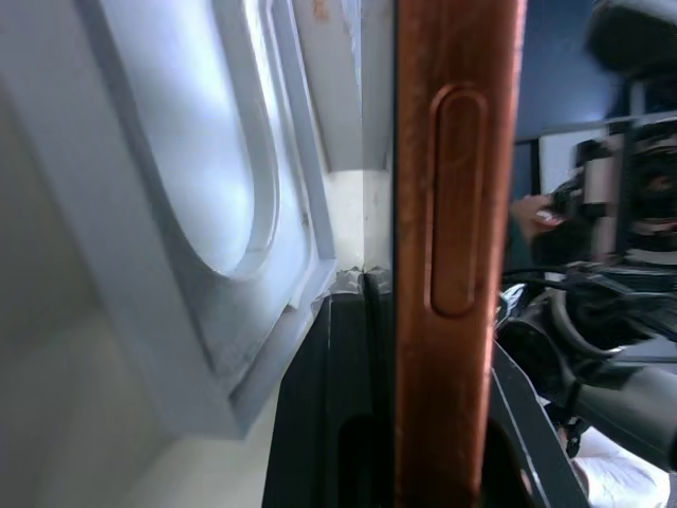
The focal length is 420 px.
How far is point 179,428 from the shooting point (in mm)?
100

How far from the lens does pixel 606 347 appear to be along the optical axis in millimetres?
260

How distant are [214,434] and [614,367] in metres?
0.27

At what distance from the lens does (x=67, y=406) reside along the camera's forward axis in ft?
0.25

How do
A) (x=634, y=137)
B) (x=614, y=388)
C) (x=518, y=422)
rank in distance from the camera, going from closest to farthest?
(x=518, y=422) → (x=634, y=137) → (x=614, y=388)

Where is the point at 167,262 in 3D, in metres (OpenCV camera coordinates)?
(-0.035, 0.001, 0.085)

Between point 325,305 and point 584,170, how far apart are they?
6.39 inches

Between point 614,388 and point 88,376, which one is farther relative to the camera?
point 614,388

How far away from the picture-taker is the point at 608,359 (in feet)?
0.88

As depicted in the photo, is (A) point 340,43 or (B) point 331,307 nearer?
(B) point 331,307

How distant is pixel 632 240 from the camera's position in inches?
6.73

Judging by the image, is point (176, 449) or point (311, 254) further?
point (311, 254)

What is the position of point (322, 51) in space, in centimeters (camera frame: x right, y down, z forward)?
(-0.9, -10.7, 21.5)

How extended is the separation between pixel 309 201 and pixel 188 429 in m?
0.12

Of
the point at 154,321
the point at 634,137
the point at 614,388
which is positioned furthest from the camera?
the point at 614,388

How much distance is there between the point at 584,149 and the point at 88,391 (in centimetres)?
20.4

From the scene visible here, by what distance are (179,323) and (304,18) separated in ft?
0.57

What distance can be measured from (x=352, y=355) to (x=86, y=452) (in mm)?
57

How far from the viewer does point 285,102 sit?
177mm

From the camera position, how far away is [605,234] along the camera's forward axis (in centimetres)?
17.9

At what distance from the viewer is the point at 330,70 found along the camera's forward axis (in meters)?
0.22

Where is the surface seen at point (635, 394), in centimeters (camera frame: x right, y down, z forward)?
(19.0, 8.8, 26.5)

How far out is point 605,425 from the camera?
275mm
